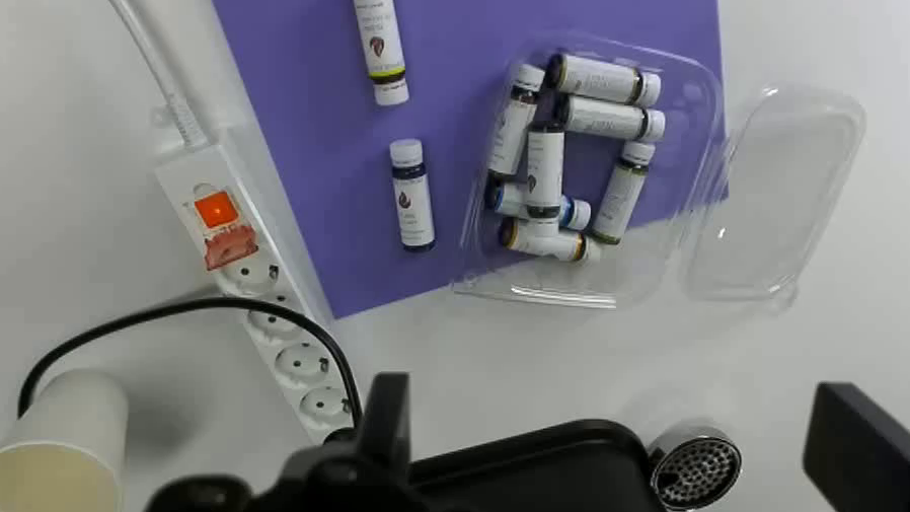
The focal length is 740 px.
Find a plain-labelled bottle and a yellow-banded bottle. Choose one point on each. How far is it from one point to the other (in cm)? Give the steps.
Plain-labelled bottle: pixel (413, 195), depth ≈ 51.7 cm
Yellow-banded bottle: pixel (380, 37), depth ≈ 46.6 cm
Difference across the image ≈ 9.2 cm
Depth difference = 51.7 − 46.6 = 5.1 cm
Total distance = √(difference across the image² + depth difference²) = √(9.2² + 5.1²) = 10.5 cm
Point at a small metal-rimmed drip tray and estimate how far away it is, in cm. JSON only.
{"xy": [695, 468], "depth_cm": 72.5}
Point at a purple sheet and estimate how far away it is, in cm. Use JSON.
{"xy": [308, 81], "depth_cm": 48.8}
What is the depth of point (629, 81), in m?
0.508
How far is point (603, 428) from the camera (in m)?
0.689
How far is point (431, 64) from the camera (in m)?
0.499
